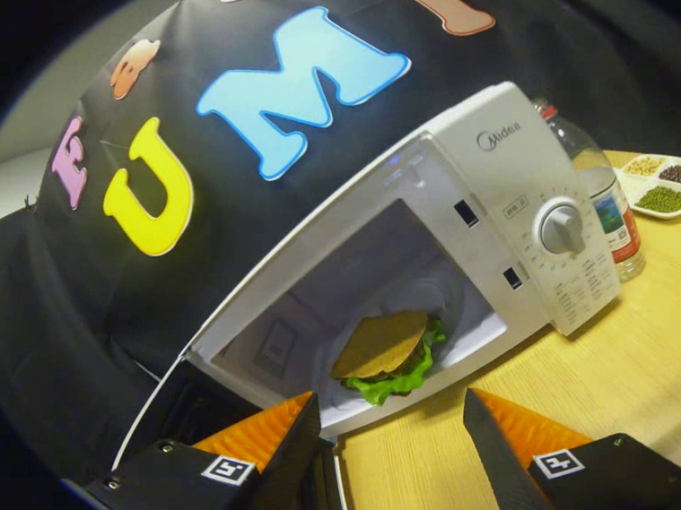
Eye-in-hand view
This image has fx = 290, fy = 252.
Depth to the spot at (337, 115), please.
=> 0.465 m
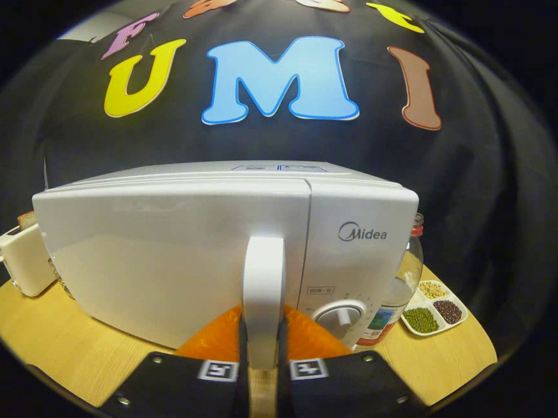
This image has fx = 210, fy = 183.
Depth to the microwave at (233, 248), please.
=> 0.111 m
